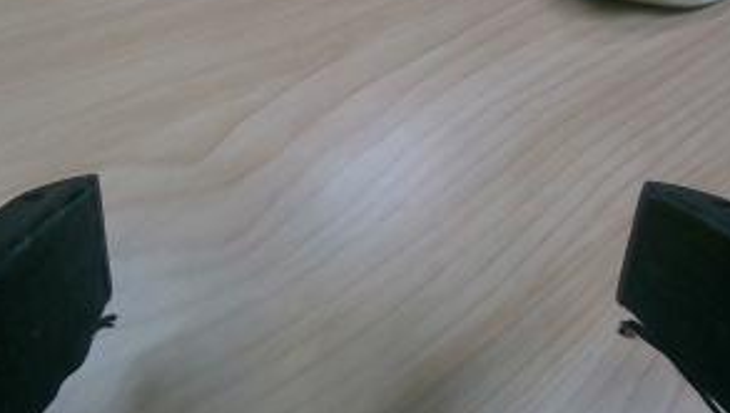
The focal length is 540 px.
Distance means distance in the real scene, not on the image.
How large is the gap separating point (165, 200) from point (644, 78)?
6.34 inches

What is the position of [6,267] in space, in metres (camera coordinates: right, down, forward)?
(-0.042, 0.007, 0.060)

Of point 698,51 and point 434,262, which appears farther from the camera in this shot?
point 698,51

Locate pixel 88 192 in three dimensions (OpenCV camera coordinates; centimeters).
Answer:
(-4.2, -0.2, 7.9)

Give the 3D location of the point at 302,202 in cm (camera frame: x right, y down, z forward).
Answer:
(-1.6, -0.1, 13.8)

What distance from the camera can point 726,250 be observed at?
0.251ft

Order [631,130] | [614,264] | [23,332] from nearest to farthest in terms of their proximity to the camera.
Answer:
[23,332], [614,264], [631,130]

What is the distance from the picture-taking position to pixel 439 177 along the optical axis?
0.496 ft

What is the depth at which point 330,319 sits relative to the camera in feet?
0.406

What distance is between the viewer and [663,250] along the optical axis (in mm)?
88

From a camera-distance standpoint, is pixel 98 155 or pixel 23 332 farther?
pixel 98 155

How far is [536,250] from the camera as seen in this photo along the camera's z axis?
145 millimetres

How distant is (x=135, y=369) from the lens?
11.0cm

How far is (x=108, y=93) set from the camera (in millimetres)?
144

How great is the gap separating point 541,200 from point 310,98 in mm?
71

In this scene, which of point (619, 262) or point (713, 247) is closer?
point (713, 247)

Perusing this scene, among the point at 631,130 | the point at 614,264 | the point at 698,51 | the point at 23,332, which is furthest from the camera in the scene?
the point at 698,51

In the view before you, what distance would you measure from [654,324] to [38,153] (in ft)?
0.455

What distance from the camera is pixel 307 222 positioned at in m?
0.136

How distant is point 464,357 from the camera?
0.126m

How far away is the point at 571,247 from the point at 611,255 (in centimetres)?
1.1

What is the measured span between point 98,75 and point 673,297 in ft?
0.478

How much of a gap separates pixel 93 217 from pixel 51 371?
0.91 inches
